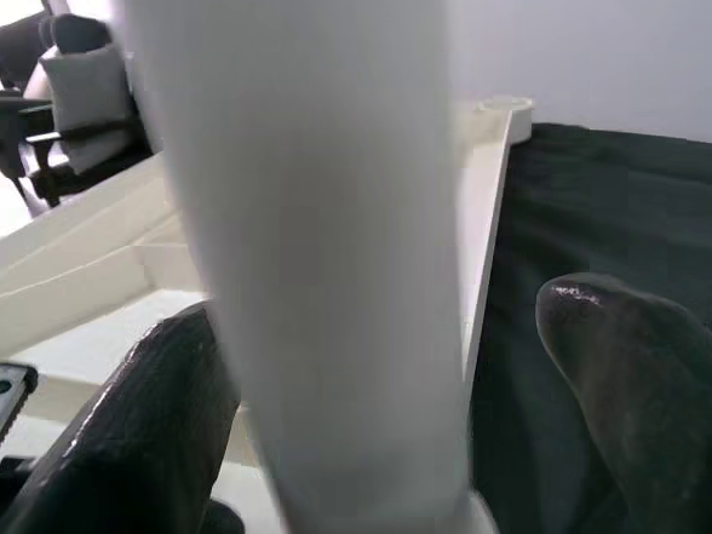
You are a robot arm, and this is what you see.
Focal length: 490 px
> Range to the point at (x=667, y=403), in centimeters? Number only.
6.5
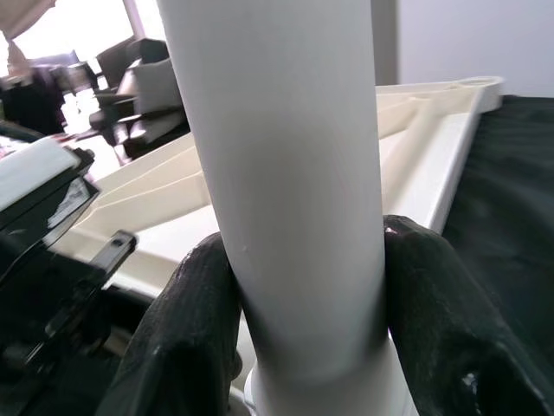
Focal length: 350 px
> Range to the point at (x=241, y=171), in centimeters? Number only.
6.2
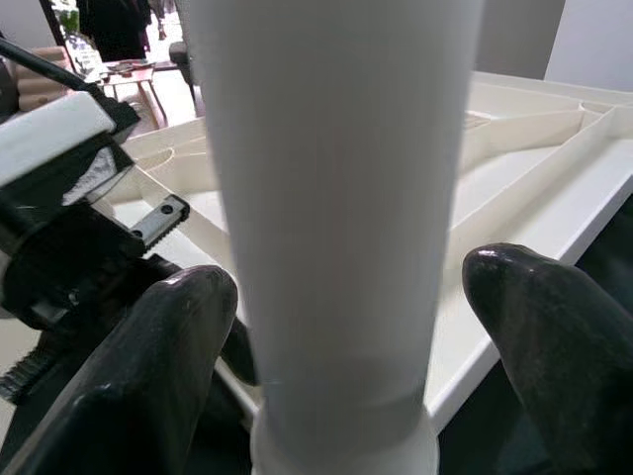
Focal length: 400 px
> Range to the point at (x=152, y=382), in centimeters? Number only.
5.9
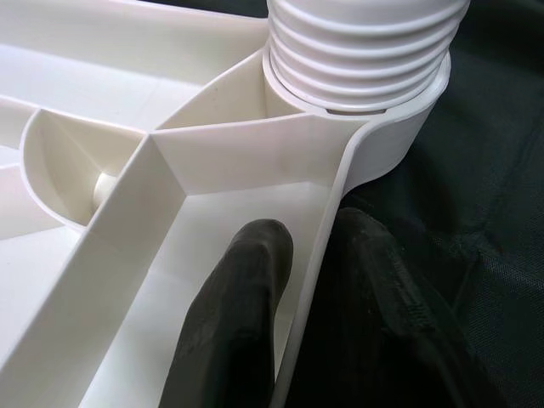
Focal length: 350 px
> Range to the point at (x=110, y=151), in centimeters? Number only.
12.8
